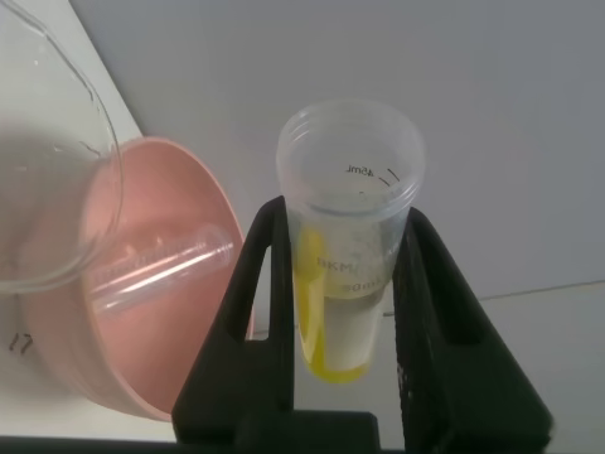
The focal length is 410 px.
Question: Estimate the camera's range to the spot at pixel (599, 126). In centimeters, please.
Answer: 27.8 cm.

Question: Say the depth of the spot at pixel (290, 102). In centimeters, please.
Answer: 29.9 cm.

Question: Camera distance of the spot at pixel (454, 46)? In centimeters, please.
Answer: 26.4 cm.

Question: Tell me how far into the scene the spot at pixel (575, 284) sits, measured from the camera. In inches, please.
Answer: 13.9 in.

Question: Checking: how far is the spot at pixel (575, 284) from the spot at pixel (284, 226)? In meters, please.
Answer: 0.347 m.

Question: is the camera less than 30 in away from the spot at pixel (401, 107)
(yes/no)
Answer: Yes.

